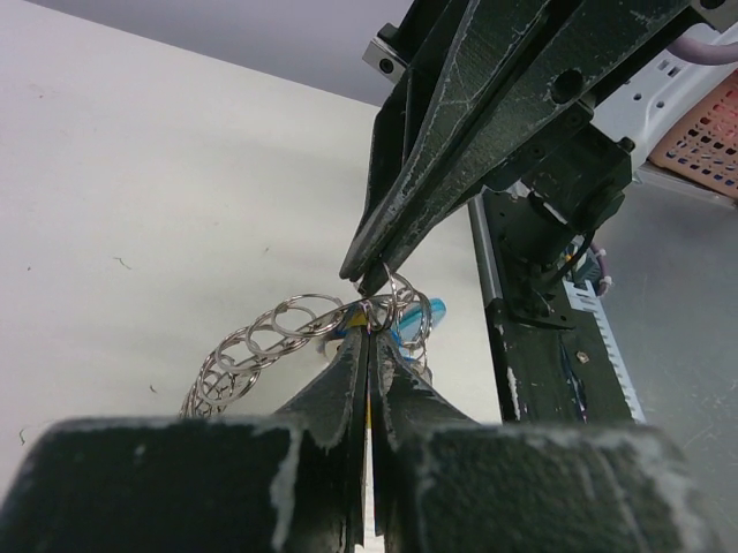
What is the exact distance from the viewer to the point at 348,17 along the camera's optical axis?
1.970 ft

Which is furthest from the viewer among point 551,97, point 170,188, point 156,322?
point 170,188

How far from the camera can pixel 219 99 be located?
520mm

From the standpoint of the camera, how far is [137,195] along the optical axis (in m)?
0.386

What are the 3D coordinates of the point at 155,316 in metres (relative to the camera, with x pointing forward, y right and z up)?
(0.317, -0.157, -0.029)

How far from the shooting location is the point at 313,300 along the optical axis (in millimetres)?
367

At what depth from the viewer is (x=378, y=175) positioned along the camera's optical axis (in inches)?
6.24

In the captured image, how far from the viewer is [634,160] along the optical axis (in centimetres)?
37.3

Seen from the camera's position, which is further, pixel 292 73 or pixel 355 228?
pixel 292 73

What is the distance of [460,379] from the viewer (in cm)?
36.0

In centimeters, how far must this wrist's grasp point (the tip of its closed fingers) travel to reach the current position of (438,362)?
22.7

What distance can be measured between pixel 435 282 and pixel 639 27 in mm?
320

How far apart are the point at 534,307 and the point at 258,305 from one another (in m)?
0.253

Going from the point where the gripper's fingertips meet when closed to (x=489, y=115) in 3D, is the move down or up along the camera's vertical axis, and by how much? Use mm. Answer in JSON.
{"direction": "up", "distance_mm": 63}

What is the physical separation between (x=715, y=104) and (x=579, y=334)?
0.494 m

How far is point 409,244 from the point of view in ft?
0.424

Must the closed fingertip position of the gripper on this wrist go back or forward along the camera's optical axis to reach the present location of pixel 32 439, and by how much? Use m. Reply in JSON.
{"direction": "forward", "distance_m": 0.095}

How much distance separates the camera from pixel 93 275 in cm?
32.3

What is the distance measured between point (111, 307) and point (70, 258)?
0.055m

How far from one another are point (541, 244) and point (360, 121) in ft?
0.932

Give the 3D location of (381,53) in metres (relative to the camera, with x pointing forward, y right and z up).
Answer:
(0.171, 0.002, 0.085)

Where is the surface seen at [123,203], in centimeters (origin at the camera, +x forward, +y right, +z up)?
(37.6, -21.3, 6.1)

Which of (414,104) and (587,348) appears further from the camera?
(587,348)

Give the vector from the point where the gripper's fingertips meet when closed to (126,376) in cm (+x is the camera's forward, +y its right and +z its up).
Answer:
(13.5, -15.7, -4.5)

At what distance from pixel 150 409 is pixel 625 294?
0.476 meters

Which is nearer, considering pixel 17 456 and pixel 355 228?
pixel 17 456

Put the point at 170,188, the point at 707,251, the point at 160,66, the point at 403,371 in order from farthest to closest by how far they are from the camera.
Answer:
the point at 707,251 → the point at 160,66 → the point at 170,188 → the point at 403,371
